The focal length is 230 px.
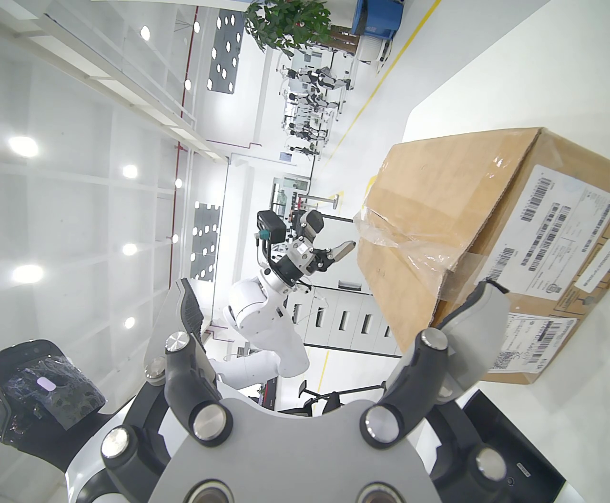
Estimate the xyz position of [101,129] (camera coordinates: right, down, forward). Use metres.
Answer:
(-3.517, -2.082, 3.761)

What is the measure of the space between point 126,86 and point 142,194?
2.057 metres

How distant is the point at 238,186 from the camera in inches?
235.20

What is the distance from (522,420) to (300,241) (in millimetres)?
414

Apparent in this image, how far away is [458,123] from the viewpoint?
49.4cm

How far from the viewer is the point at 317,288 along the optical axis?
1.108 metres

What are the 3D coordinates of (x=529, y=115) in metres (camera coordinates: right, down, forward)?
(0.336, -0.204, 0.332)

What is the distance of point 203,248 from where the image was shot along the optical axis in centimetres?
625.3

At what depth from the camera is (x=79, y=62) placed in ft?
9.623

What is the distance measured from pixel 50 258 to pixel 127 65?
3454 mm

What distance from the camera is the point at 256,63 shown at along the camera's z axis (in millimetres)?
5442

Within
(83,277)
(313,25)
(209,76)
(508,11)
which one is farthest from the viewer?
(209,76)

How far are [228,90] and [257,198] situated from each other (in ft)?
9.027

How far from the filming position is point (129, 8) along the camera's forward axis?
11.442 ft

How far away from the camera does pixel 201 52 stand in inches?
205.85

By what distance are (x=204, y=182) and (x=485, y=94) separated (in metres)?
6.534

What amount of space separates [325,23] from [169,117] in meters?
3.422

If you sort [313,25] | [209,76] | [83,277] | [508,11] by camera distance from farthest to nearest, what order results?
[209,76] → [83,277] → [313,25] → [508,11]

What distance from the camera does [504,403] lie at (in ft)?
1.012

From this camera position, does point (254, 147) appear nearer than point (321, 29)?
No

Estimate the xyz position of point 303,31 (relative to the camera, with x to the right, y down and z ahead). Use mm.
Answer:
(-32, -2369, 2404)

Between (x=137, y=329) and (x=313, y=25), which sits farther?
(x=137, y=329)

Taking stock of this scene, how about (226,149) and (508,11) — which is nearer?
(508,11)
